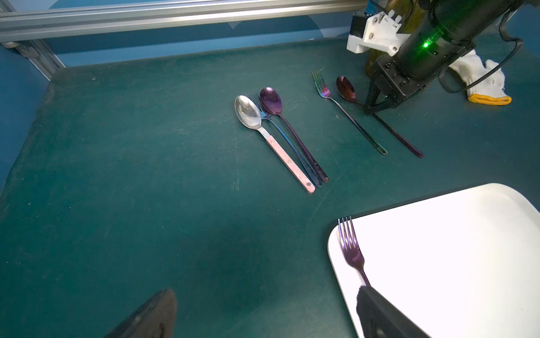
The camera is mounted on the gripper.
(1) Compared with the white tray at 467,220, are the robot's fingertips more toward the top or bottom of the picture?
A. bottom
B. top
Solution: A.
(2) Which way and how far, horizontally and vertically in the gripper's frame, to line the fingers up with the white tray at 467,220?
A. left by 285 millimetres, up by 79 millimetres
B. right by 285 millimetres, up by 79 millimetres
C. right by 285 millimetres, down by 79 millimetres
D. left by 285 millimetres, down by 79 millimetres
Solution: C.
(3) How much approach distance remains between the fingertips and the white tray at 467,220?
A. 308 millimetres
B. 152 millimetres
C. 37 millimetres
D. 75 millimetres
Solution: B.
